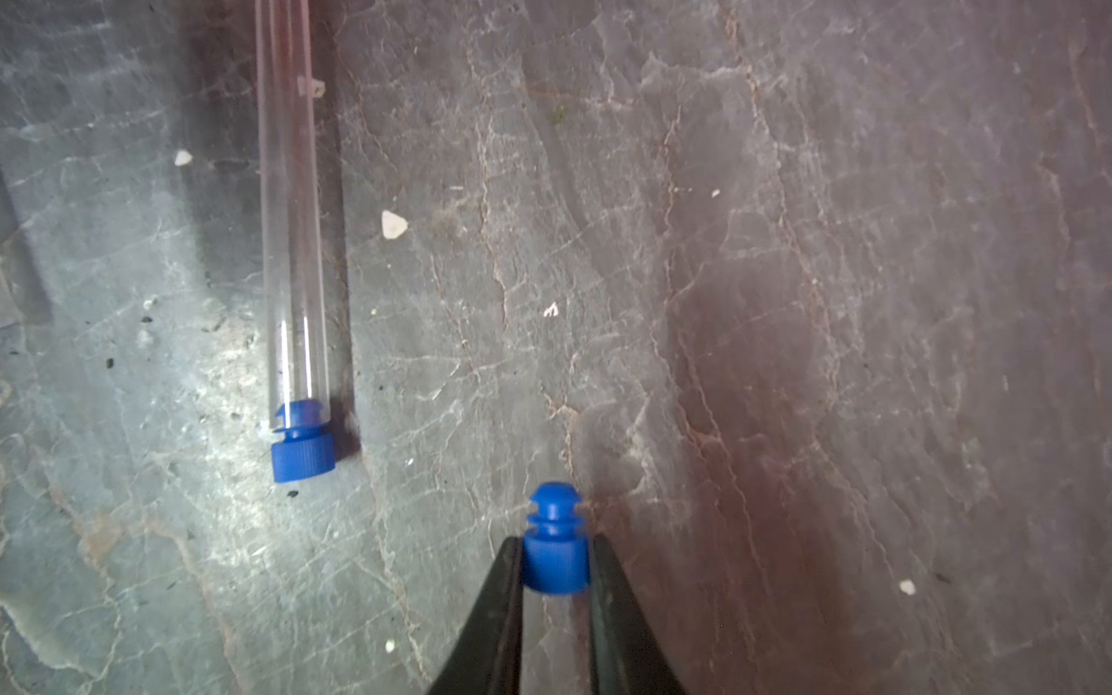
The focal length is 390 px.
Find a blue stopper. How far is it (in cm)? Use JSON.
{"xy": [553, 568], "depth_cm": 8.7}
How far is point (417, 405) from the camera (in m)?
0.13
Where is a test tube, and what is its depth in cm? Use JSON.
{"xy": [303, 457], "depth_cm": 10.9}
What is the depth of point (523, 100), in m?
0.14
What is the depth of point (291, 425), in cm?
11.0
